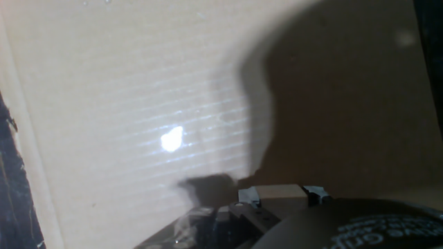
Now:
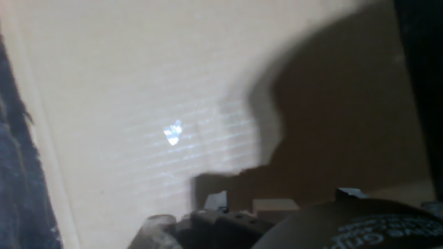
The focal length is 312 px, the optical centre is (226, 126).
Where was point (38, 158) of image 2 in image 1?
[22, 166]
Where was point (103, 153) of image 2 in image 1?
[94, 162]
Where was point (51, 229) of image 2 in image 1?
[37, 245]
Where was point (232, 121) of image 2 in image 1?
[235, 128]
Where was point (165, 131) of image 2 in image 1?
[162, 138]
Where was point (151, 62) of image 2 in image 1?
[148, 63]
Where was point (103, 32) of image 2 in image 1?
[94, 29]
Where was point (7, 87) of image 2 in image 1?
out of view
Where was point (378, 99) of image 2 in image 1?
[391, 106]
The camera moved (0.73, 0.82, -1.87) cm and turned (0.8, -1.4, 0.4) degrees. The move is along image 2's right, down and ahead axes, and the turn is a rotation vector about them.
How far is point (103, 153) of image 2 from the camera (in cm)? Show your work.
Same point in image 1: (94, 162)
Lens distortion: small
With the camera's turn undone = (94, 162) rotated by (-0.8, 1.4, -0.4) degrees = (103, 167)
Shift in y = 167 − 153 = 14 px
Pixels from centre = 167 − 126 = 41 px
Depth = (focal length × move down − pixels from centre × move ahead) / shift = (312 × 0.82 − 41 × (-1.87)) / 14 = (255.84 − (-76.67)) / 14 = 332.51 / 14 = 23.8 cm
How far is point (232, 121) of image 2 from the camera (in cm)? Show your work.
Same point in image 1: (235, 128)
Lens distortion: small
With the camera's turn undone = (235, 128) rotated by (-0.8, 1.4, -0.4) degrees = (243, 132)
Shift in x = 243 − 232 = 11 px
Pixels from centre = 243 − 226 = 17 px
Depth = (focal length × move right − pixels from centre × move ahead) / shift = (312 × 0.73 − 17 × (-1.87)) / 11 = (227.76 − (-31.79)) / 11 = 259.55 / 11 = 23.6 cm
